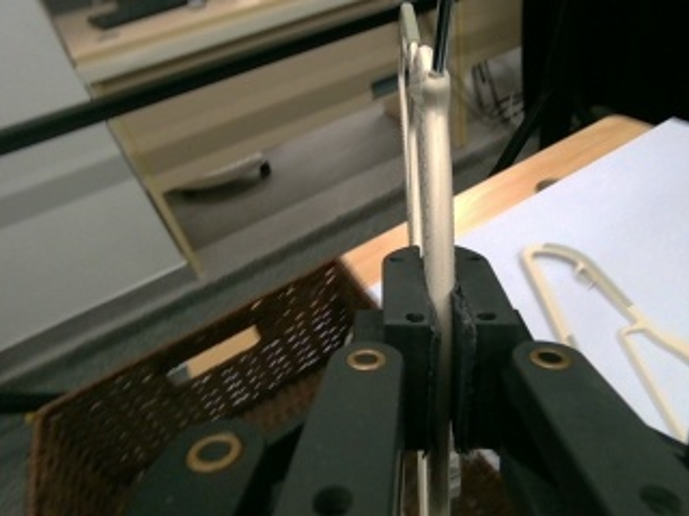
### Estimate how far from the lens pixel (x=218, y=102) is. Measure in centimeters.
That's 142.1 centimeters.

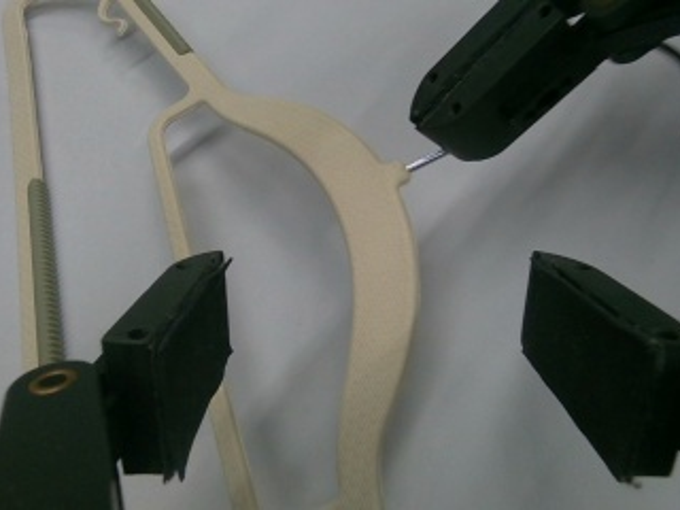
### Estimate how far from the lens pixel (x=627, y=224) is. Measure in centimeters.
That's 16.8 centimeters.

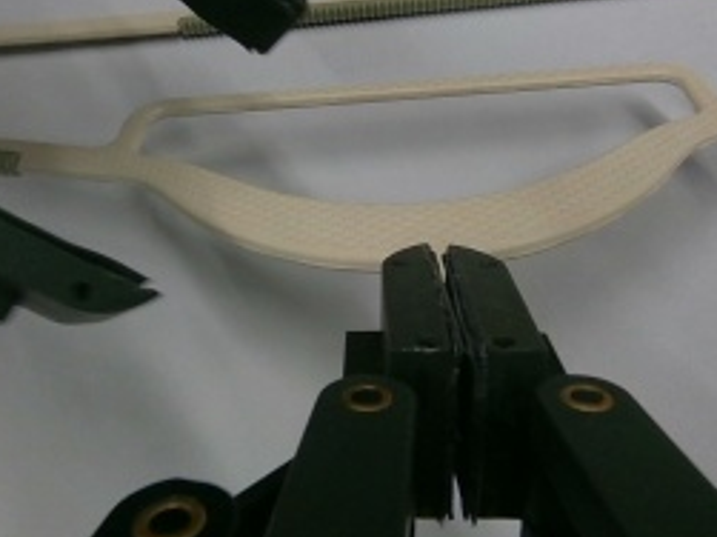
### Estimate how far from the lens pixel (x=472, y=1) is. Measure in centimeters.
That's 20.3 centimeters.

